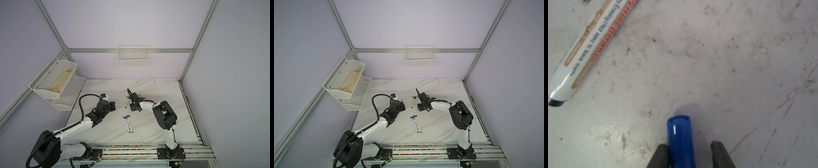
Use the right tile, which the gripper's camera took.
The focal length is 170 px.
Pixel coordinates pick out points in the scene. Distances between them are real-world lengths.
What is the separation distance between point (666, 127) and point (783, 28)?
84 millimetres

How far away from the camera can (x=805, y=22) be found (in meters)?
0.087

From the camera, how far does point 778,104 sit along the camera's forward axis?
9.6cm

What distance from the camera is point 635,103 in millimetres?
104

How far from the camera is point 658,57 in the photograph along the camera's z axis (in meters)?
0.098

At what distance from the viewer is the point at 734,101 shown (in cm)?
9.8

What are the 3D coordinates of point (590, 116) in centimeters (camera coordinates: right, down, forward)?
(-5.5, 1.7, 10.9)

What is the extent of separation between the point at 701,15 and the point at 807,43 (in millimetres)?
60

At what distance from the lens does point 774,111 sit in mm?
96

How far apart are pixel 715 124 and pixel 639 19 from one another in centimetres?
7.1

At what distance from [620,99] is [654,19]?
0.049 meters

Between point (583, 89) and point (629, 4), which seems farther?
point (583, 89)

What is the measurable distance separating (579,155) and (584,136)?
12 mm

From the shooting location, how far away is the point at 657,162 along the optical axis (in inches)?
3.32

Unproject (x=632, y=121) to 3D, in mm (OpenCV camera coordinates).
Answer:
(-30, 20, 106)

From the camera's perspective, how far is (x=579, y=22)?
100 millimetres

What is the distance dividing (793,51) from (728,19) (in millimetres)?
38

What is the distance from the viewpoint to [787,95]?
0.309ft

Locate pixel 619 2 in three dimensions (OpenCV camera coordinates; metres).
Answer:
(-0.033, -0.040, 0.084)
